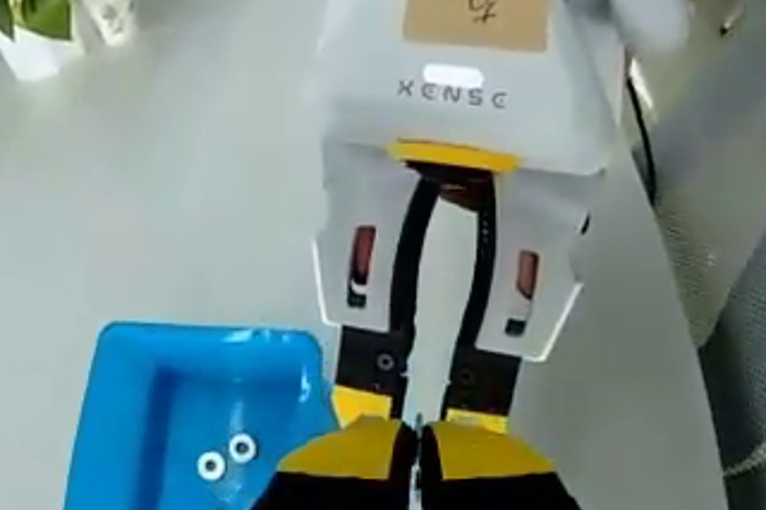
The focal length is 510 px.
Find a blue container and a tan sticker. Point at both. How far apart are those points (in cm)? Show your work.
Blue container: pixel (171, 396), depth ≈ 24.8 cm
Tan sticker: pixel (467, 10), depth ≈ 8.5 cm
Gap across the image ≈ 20.8 cm
Depth gap = 24.8 − 8.5 = 16.3 cm
Total distance = √(gap across the image² + depth gap²) = √(20.8² + 16.3²) = 26.4 cm
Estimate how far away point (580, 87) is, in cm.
8.6
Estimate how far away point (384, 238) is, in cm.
15.7
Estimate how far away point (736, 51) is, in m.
0.28
